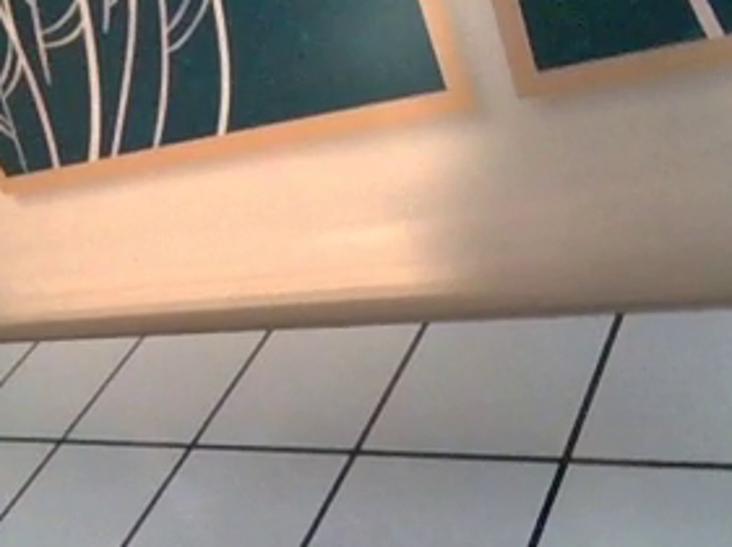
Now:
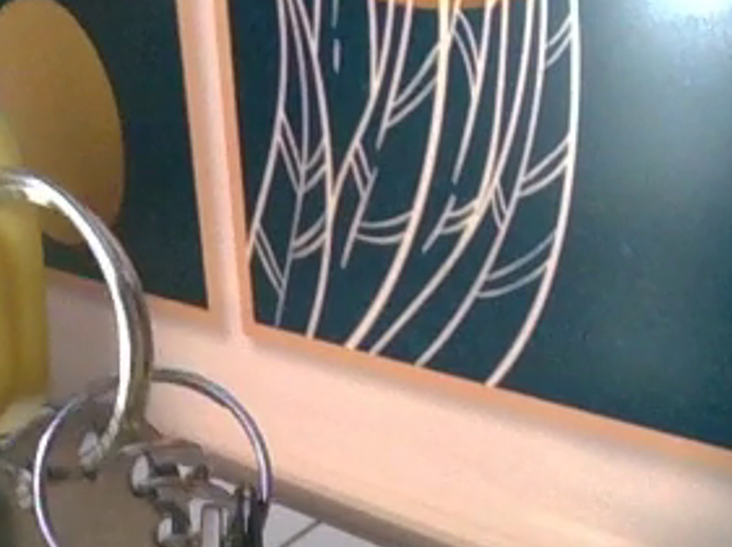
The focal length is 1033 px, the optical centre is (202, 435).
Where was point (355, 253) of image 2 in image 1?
[53, 64]
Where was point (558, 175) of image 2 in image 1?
out of view
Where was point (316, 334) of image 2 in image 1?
[61, 162]
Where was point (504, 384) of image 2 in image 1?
[232, 126]
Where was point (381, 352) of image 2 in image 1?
[121, 150]
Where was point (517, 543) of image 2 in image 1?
[315, 273]
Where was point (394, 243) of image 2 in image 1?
[79, 36]
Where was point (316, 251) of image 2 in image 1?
[21, 79]
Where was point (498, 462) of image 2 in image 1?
[264, 204]
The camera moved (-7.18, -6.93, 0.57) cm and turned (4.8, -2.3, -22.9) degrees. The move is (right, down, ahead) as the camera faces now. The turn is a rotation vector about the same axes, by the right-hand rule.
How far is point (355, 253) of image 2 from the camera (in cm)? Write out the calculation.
Match in image 1: (53, 64)
Lens distortion: small
Without the rotation = (53, 64) rotated by (-4.8, 2.3, 22.9) degrees = (232, 138)
Disparity in x = 232 - 355 = -123 px
Pixels from centre = 232 - 202 = 30 px
Depth = (focal length × move right - pixels from centre × move ahead) / disparity = (1033 × (-7.18) - 30 × 0.57) / (-123) = (-7416.94 - 17.1) / (-123) = -7434.04 / (-123) = 60.4 cm
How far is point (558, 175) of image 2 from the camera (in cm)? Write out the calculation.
Match in image 1: out of view, so can't triangulate
Depth by eye ≈ 48.8 cm
